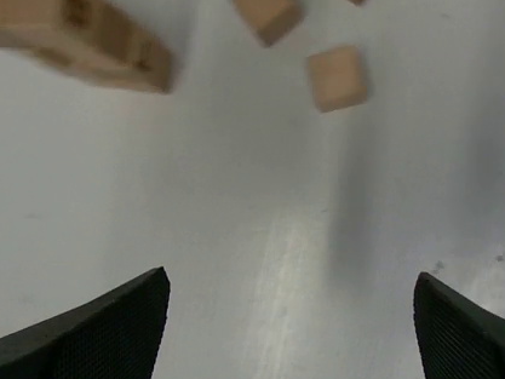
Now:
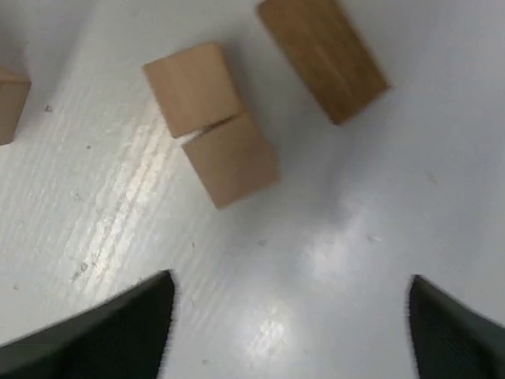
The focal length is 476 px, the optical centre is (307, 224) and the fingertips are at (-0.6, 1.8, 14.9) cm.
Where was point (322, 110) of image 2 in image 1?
[350, 1]
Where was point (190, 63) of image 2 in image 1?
out of view
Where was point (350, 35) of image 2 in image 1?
out of view
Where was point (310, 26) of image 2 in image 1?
out of view
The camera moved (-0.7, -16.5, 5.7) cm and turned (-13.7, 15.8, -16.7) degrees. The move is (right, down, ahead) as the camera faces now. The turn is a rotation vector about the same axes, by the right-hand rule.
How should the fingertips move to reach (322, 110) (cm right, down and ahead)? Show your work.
Same point in image 1: (350, 1)
Lens distortion: small
Without the rotation = (350, 1) rotated by (13.7, -15.8, 16.7) degrees = (306, -149)
Disparity in y = -149 − 110 = -259 px
Pixels from centre = -149 − 224 = -373 px
Depth = (focal length × move down − pixels from centre × move ahead) / disparity = (476 × (-16.5) − (-373) × 5.7) / (-259) = (-7854 − (-2126.1)) / (-259) = -5727.9 / (-259) = 22.1 cm
Right of the camera = (x − centre x) × depth / focal length = (322 − 307) × 22.1 / 476 = 0.7 cm
Down from the camera = (y − centre y) × depth / focal length = (110 − 224) × 22.1 / 476 = -5.3 cm
Offset = (right, down, depth) − fingertips = (0.7, -5.3, 22.1) − (-0.6, 1.8, 14.9) = (1.3, -7.1, 7.2) cm
If I closed now, would that point be between the fingertips? no
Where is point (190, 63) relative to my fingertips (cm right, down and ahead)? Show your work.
Same point in image 1: out of view, so can't triangulate
Estimated depth ≈ 18.1 cm
Right of the camera = (x − centre x) × depth / focal length = (190 − 307) × 18.1 / 476 = -4.4 cm
Down from the camera = (y − centre y) × depth / focal length = (63 − 224) × 18.1 / 476 = -6.1 cm
Offset = (right, down, depth) − fingertips = (-4.4, -6.1, 18.1) − (-0.6, 1.8, 14.9) = (-3.8, -7.9, 3.2) cm
If I closed now, would that point be between the fingertips? no
